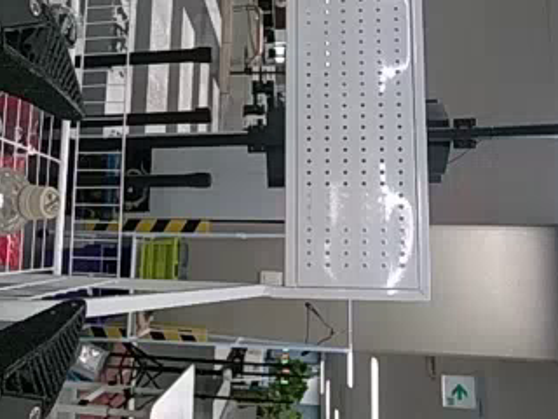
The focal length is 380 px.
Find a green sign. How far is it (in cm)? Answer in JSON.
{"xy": [459, 391], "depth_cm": 275.2}
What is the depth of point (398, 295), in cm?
49.8
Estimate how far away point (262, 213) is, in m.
2.227
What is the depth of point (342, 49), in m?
0.543
